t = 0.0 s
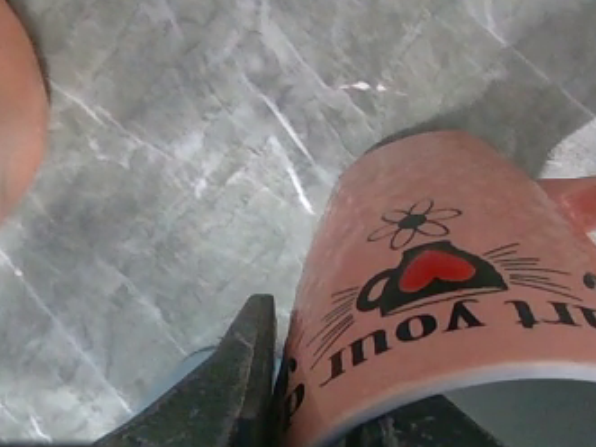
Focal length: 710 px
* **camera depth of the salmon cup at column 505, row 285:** 9.4 cm.
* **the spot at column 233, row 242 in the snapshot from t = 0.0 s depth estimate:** 20.0 cm.
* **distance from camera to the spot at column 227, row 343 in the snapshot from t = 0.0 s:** 11.3 cm.
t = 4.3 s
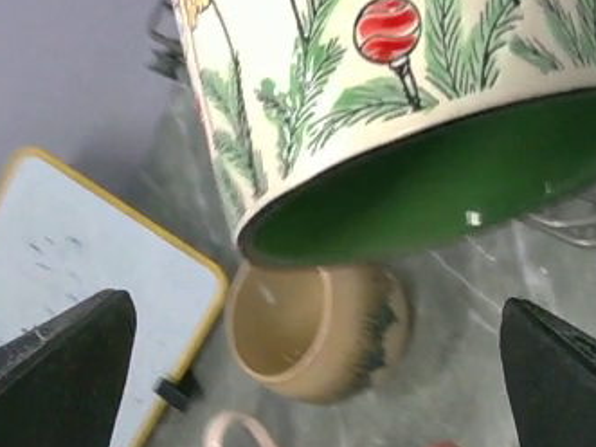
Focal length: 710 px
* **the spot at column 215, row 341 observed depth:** 57.6 cm.
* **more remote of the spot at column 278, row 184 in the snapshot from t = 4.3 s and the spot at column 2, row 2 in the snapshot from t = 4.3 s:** The spot at column 2, row 2 in the snapshot from t = 4.3 s.
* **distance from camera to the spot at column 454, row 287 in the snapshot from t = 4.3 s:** 43.6 cm.
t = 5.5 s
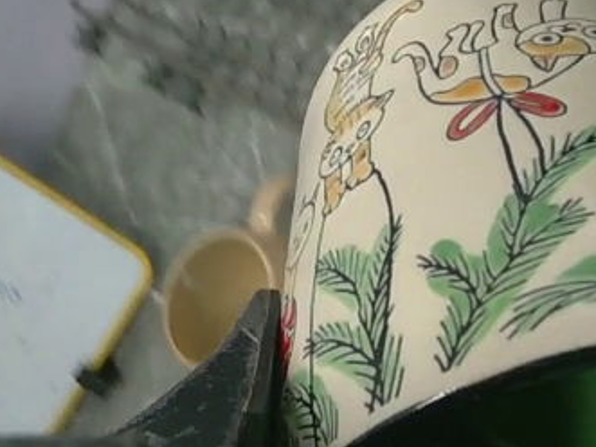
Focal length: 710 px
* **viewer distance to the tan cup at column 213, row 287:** 45.7 cm.
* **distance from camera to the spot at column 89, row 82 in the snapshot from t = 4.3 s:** 66.2 cm.
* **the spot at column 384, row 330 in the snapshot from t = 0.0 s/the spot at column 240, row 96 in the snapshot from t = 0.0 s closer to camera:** The spot at column 384, row 330 in the snapshot from t = 0.0 s.
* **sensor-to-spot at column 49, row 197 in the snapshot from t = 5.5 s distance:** 53.9 cm.
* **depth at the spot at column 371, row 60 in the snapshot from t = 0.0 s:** 16.1 cm.
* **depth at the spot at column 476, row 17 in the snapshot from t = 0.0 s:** 15.1 cm.
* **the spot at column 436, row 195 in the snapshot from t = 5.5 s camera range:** 9.5 cm.
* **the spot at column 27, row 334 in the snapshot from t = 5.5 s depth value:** 55.1 cm.
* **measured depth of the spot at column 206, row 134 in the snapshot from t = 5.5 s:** 57.1 cm.
